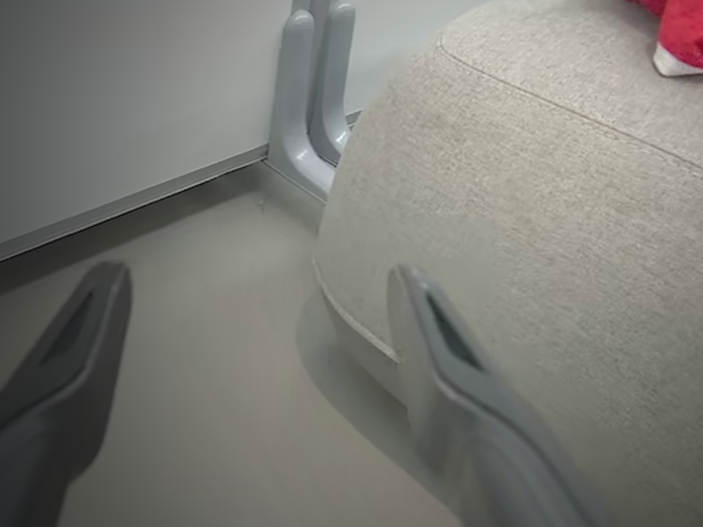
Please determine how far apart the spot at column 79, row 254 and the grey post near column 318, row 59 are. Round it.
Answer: approx. 35 centimeters
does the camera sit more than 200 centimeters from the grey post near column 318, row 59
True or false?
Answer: false
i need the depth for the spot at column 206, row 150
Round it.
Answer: approx. 67 centimeters
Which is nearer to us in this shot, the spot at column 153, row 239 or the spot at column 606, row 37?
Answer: the spot at column 606, row 37
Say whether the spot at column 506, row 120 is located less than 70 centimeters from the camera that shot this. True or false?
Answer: true
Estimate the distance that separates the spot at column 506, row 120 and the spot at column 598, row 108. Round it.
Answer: approx. 5 centimeters
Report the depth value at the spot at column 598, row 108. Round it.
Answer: approx. 38 centimeters
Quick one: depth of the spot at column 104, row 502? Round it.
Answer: approx. 46 centimeters
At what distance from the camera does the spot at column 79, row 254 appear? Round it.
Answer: approx. 65 centimeters
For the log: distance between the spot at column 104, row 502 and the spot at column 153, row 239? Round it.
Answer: approx. 31 centimeters
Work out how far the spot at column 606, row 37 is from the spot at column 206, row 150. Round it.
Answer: approx. 40 centimeters
